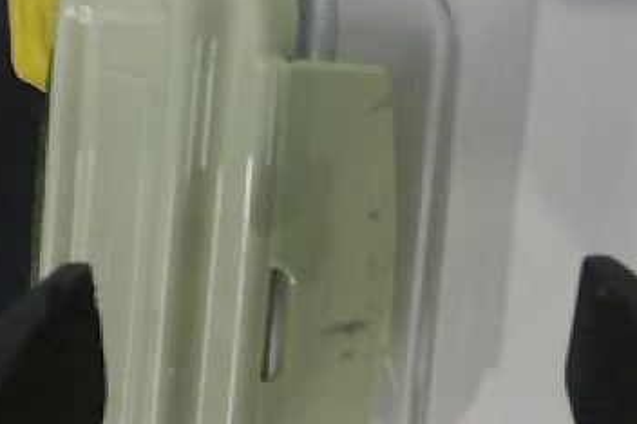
Does the box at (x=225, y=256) appear on the right-hand side relative to the gripper?
No
After going 1.4 centimeters forward, am I still short of the box?
Yes
